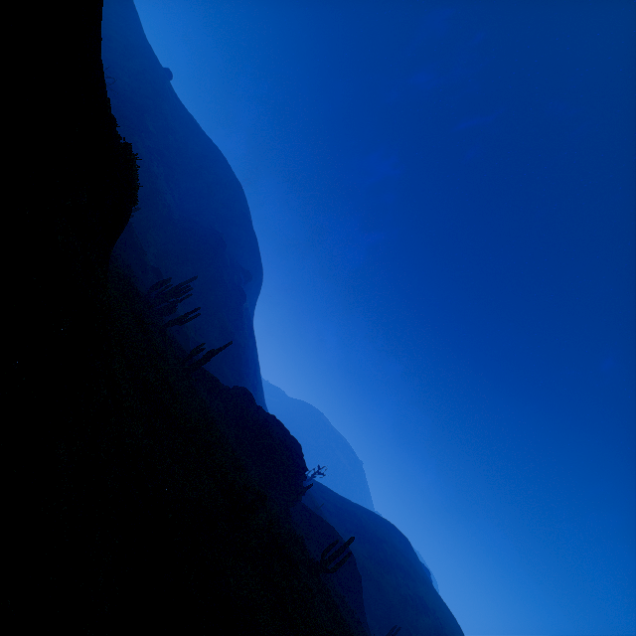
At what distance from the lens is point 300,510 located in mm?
39906

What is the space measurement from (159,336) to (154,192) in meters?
56.8

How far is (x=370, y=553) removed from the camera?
214 feet

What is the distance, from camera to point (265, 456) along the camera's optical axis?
1184 inches

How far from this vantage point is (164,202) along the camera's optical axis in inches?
2721

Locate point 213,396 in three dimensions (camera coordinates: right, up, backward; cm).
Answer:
(-1031, -767, -3127)

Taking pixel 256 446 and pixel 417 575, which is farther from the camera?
pixel 417 575

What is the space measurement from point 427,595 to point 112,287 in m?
85.8

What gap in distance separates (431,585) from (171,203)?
356ft

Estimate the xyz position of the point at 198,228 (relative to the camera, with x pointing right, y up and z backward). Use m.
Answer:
(-29.47, 22.13, -78.25)

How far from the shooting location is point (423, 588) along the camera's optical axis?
67.9m

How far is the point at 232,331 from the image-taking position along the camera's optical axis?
232 ft

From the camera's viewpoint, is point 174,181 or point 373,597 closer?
point 373,597

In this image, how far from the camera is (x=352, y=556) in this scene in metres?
38.5

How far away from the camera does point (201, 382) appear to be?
2998 centimetres

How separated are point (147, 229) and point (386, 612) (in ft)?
259

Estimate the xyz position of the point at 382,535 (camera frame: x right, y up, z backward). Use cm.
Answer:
(1526, -5168, -7569)

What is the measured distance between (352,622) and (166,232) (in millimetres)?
67424

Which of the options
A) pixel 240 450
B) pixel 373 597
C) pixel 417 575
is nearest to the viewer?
pixel 240 450

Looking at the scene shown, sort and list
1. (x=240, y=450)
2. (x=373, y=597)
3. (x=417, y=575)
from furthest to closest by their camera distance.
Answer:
(x=417, y=575)
(x=373, y=597)
(x=240, y=450)

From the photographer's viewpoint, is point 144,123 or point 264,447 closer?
point 264,447

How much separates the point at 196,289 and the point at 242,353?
18340 mm

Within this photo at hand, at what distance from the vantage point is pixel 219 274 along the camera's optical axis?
75938 millimetres
